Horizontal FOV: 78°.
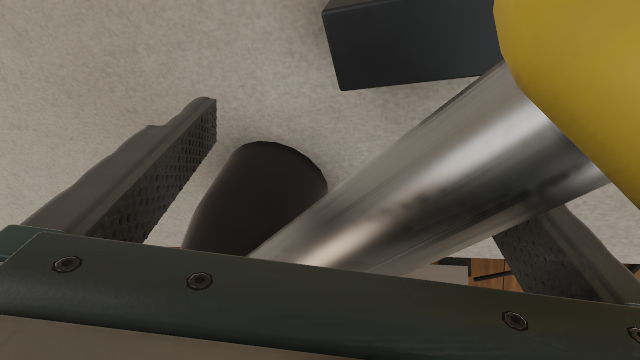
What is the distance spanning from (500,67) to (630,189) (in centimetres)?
3.5

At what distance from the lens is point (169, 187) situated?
14.8cm

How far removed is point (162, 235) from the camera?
15.10 inches

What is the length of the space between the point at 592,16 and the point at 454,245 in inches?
2.47

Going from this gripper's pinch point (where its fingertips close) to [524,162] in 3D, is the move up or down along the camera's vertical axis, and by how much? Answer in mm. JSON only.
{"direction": "down", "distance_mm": 19}

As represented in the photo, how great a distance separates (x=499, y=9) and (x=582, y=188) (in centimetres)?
4.0

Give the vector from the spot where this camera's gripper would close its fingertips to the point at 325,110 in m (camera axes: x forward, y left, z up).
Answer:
(0.034, 0.007, 0.020)

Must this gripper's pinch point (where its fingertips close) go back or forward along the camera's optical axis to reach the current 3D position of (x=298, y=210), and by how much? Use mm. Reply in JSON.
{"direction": "forward", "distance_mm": 35}

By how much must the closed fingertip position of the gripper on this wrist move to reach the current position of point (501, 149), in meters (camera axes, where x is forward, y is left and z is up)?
(-0.126, -0.027, -0.016)

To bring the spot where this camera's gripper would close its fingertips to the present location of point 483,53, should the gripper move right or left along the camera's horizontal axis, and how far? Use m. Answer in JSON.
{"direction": "right", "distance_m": 0.058}

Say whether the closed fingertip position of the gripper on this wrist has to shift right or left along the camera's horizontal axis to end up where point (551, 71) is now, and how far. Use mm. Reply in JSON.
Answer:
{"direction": "right", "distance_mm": 23}

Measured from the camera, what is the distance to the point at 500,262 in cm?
138.0

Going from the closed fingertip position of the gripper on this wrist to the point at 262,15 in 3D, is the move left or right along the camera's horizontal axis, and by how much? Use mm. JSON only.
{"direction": "left", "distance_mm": 41}

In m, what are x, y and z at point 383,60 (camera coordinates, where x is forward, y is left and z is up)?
(0.179, -0.029, 0.054)

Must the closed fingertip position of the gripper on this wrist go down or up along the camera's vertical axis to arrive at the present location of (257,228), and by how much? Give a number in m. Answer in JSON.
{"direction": "down", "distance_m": 0.049}

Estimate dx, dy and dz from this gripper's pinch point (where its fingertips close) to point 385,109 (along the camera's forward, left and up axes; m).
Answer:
(0.024, -0.028, 0.019)

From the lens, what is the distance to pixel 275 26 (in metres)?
0.213

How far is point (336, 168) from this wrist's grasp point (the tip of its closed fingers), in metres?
0.065

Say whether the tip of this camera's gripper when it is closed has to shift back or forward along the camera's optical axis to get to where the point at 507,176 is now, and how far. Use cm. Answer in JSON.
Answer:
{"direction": "back", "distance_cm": 12.4}

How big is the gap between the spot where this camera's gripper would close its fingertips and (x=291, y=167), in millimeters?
59
